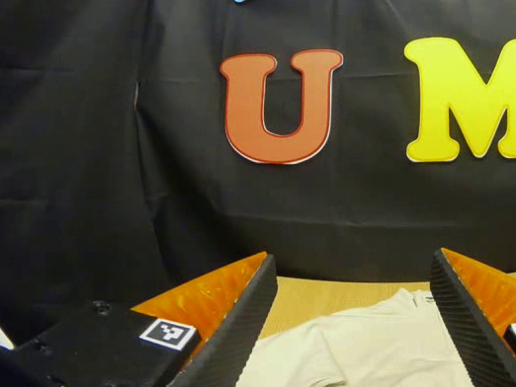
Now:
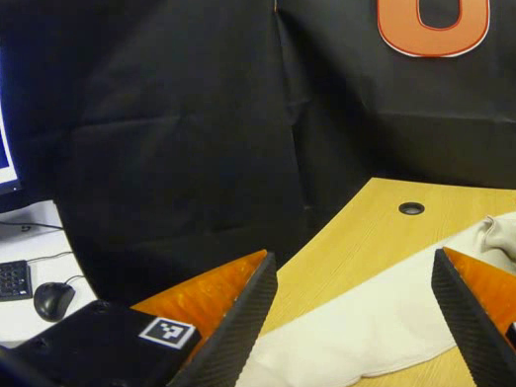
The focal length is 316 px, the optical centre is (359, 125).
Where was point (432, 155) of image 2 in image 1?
[277, 255]
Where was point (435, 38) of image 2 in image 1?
[277, 145]
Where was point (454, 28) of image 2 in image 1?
[295, 134]
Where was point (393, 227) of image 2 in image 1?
hidden
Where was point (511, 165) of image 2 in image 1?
[357, 265]
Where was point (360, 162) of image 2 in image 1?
[218, 253]
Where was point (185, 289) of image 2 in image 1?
on the gripper
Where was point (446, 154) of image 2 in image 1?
[290, 255]
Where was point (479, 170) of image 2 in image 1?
[325, 270]
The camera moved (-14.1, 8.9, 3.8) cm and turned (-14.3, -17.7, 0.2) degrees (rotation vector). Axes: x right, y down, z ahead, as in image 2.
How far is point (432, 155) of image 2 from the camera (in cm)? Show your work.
Same point in image 1: (277, 255)
Lens distortion: too large to triangulate
Depth ≈ 73.3 cm
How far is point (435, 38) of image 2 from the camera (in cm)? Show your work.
Same point in image 1: (277, 145)
Lens distortion: too large to triangulate
Depth ≈ 67.4 cm
